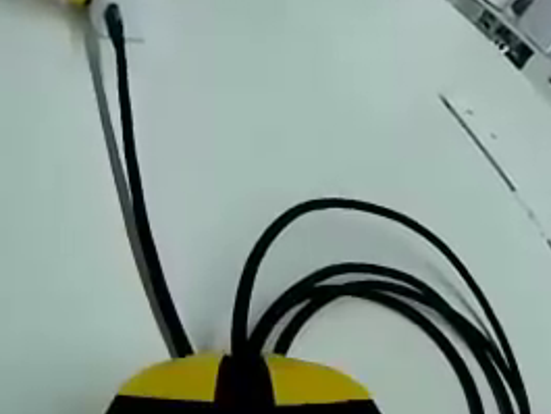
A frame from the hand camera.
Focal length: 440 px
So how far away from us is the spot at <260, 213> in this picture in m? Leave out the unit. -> 0.187
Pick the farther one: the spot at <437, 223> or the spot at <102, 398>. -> spot at <437, 223>
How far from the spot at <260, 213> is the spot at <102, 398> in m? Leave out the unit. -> 0.103
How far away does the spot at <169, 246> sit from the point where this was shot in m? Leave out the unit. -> 0.153
